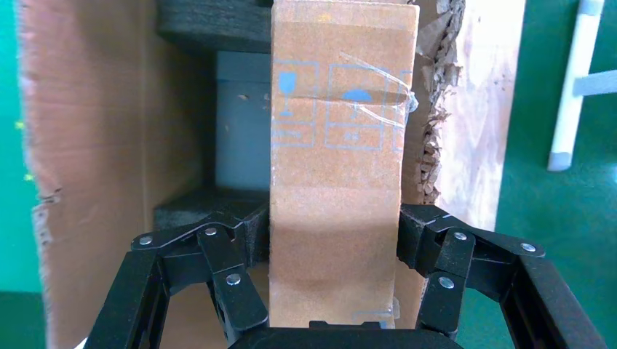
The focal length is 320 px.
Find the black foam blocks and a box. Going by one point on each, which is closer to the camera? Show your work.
Black foam blocks: pixel (211, 25), depth ≈ 35.8 cm
Box: pixel (337, 182), depth ≈ 12.3 cm
Comparison: 12.3 < 35.8
Closer: box
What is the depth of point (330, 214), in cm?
12.5
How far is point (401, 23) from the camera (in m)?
0.114
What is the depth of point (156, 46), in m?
0.365
